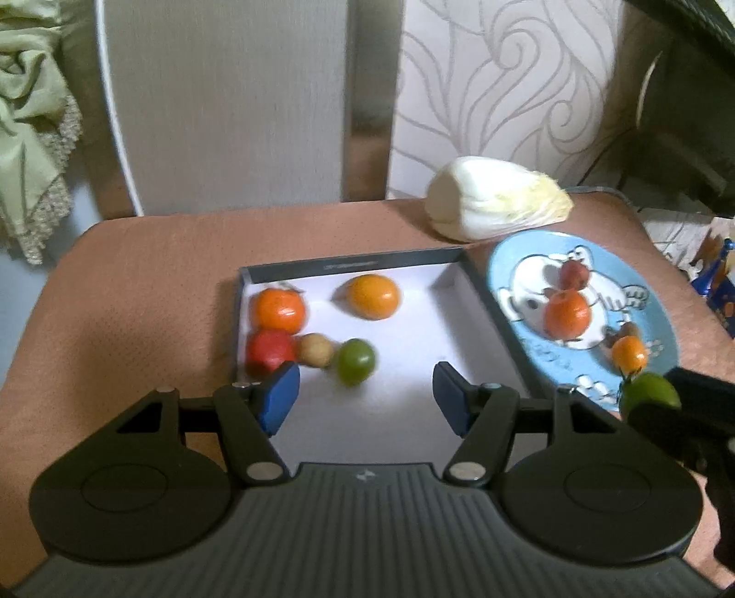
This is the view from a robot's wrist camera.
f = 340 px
### Determine whether the spot at pixel (617, 158) is positioned at a distance of less than 200mm from the camera.
Nope.

### Give me the range from the camera to the spot at pixel (218, 273).
278mm.

### Which has the larger distance to the camera, the table @ (137, 285) or the spot at pixel (516, 61)?
The spot at pixel (516, 61).

### Is the spot at pixel (423, 428) more remote from the camera than the spot at pixel (520, 214)?
Nope.

### Check: the spot at pixel (158, 270) nearer than 200mm to camera?
Nope.

### What's the distance to the spot at pixel (154, 488) from the camera position?
49mm.

### What is the direct line distance between the spot at pixel (154, 488) and the table @ (137, 285)?
272mm.

